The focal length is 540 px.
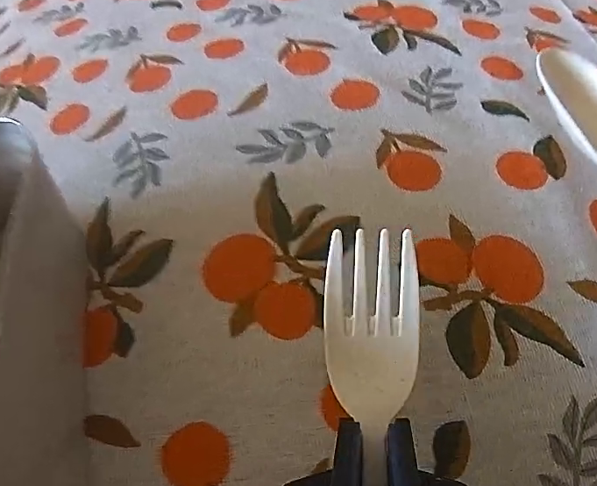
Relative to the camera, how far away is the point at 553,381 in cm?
14.6

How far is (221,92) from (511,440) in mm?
185

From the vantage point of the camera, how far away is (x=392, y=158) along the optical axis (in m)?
0.204

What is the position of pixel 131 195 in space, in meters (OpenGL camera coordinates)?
(-0.065, 0.019, -0.202)

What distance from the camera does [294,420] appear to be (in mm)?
146

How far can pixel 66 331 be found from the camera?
15.1cm

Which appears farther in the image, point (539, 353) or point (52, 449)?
point (539, 353)

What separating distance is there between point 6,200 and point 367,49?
175mm

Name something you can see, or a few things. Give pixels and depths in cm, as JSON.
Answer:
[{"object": "grey utensil box", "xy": [43, 266], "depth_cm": 14.0}, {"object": "cream plastic fork", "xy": [372, 373], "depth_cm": 13.4}]

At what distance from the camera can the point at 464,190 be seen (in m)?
0.193

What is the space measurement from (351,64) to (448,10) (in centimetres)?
8.0

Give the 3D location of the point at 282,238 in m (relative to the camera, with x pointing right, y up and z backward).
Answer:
(-0.005, 0.002, -0.184)

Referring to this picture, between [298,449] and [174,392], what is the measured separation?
41 millimetres

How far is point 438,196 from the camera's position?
0.630ft

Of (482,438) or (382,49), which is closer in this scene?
(482,438)

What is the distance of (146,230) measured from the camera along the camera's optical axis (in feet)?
0.626

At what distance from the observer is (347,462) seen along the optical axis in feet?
0.313

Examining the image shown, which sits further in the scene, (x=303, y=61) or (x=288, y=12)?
(x=288, y=12)
